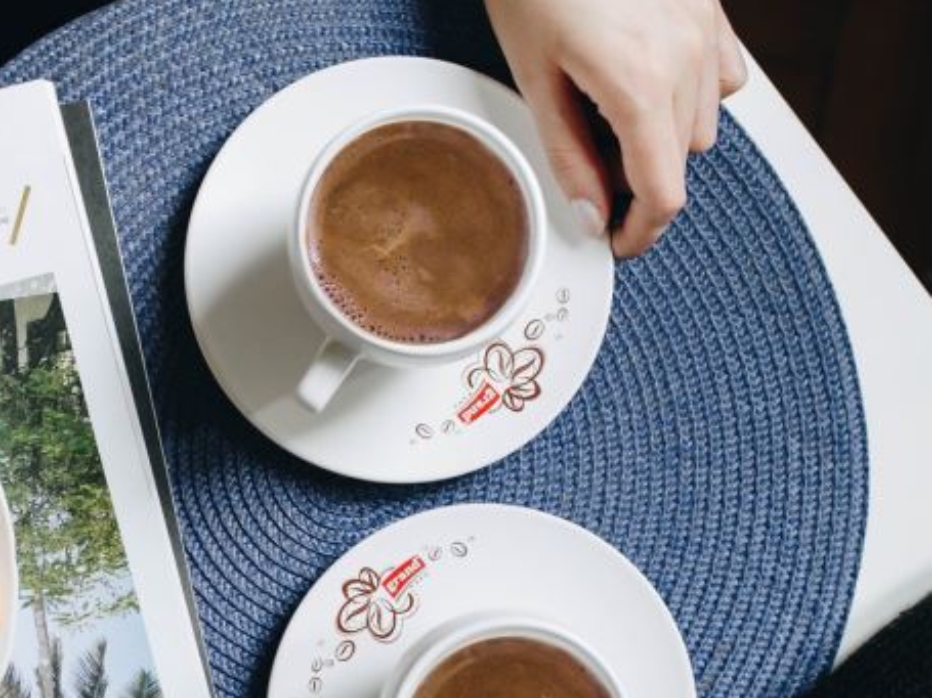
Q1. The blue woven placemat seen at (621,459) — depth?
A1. 0.733m

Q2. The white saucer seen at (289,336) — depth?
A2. 0.710m

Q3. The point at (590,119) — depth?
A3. 0.724m

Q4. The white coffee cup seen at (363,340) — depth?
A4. 0.673m

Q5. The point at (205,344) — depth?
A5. 0.708m

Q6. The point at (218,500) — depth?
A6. 0.721m

